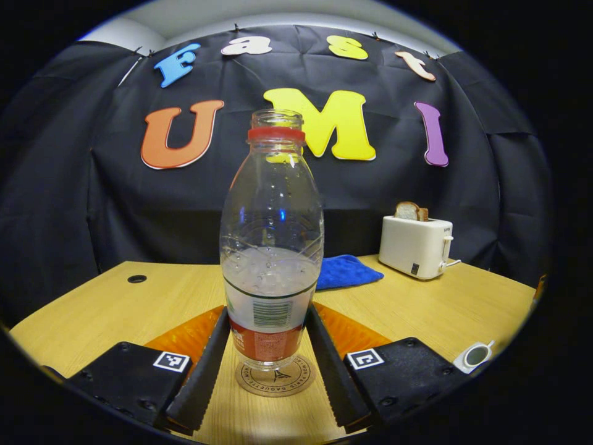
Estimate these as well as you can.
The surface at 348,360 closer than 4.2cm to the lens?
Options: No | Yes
No
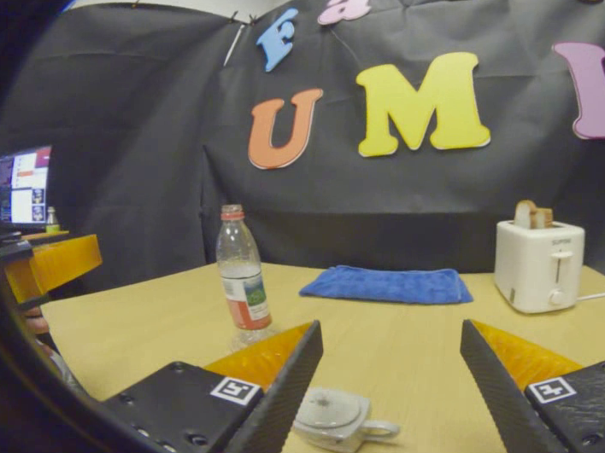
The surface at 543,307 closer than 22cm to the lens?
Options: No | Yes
No
